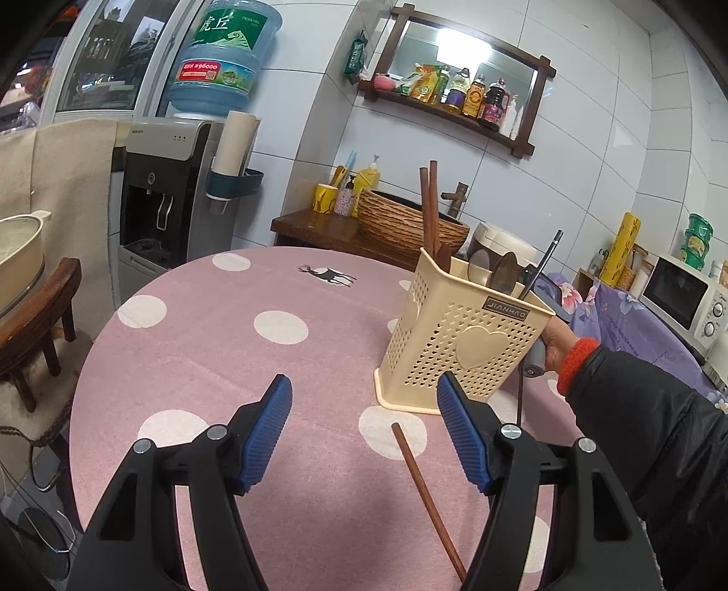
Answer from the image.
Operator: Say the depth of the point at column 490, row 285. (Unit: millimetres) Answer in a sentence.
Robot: I'd say 276 mm.
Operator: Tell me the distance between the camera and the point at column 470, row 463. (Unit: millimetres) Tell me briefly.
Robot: Around 73 mm.
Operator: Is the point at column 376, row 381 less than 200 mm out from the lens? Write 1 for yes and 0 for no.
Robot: 0
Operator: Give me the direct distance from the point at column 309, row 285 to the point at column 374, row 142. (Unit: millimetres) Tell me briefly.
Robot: Somewhere around 874 mm.
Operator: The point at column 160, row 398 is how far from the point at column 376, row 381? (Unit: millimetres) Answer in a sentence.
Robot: I'd say 223 mm.
